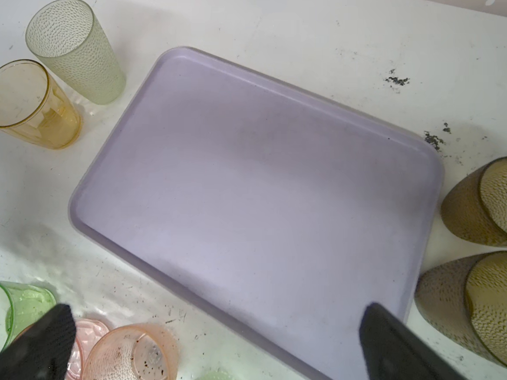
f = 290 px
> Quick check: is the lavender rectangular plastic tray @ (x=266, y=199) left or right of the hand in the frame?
Right
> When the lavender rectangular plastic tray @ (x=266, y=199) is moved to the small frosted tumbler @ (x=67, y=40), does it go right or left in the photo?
Left
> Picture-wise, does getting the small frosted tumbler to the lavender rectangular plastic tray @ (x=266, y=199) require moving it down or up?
Down
